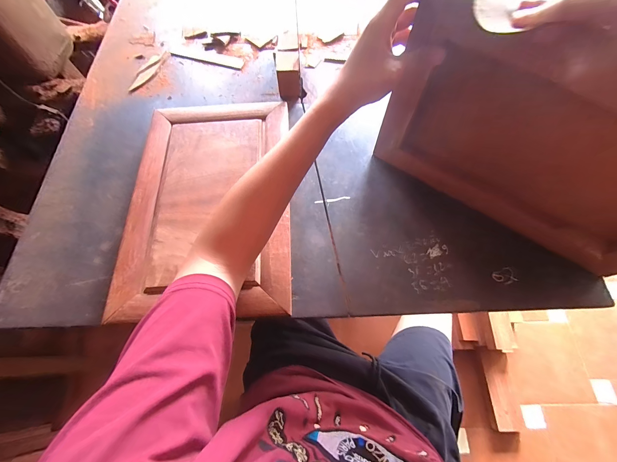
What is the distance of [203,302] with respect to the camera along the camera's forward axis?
0.246 meters

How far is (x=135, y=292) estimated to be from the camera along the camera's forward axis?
34.8 cm

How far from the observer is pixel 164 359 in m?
0.201

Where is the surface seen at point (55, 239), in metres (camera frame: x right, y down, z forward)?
(-0.391, 0.013, 0.401)

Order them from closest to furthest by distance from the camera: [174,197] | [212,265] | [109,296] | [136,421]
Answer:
[136,421], [212,265], [109,296], [174,197]

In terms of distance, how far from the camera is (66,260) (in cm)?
39.3

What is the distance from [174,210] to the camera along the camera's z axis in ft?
1.268

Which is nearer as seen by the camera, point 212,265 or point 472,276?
point 212,265

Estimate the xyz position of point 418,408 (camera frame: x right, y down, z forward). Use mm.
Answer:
(184, 296, 433)

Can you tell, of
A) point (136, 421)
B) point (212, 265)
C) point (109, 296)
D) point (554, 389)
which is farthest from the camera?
point (554, 389)

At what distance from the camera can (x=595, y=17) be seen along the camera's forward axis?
0.537 feet

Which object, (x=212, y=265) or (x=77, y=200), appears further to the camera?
(x=77, y=200)

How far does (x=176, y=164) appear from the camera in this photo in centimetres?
41.9

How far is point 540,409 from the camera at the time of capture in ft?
3.218

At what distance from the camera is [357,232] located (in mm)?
399

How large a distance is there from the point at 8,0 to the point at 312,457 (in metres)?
0.951

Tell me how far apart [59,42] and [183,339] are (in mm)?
830

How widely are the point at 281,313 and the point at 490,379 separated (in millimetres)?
1092

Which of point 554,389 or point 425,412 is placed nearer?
point 425,412

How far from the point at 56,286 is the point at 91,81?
434 millimetres

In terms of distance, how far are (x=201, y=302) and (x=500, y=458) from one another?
49.96 inches

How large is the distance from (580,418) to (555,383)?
0.426 ft

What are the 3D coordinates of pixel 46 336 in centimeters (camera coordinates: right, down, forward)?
(-117.8, 47.6, 116.9)
